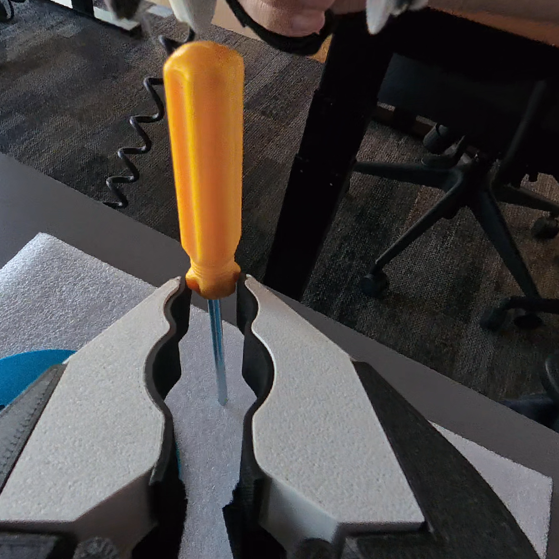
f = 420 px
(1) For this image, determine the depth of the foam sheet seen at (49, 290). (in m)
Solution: Around 0.208m.
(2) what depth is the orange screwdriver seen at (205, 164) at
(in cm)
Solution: Around 10.2cm.
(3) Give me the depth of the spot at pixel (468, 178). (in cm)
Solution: Around 119.0cm.
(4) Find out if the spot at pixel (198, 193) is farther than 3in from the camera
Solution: Yes.
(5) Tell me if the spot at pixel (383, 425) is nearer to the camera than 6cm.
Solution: No.
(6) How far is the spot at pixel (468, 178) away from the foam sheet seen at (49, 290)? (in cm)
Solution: Around 116.6cm.
